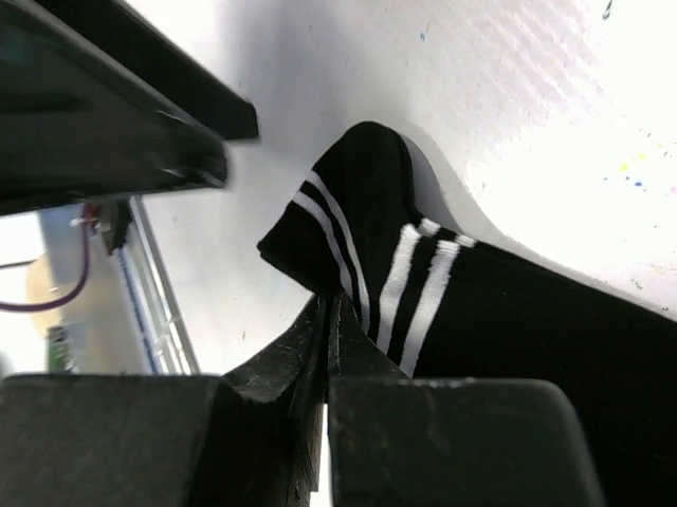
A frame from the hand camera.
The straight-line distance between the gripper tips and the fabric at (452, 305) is 2.0 in.
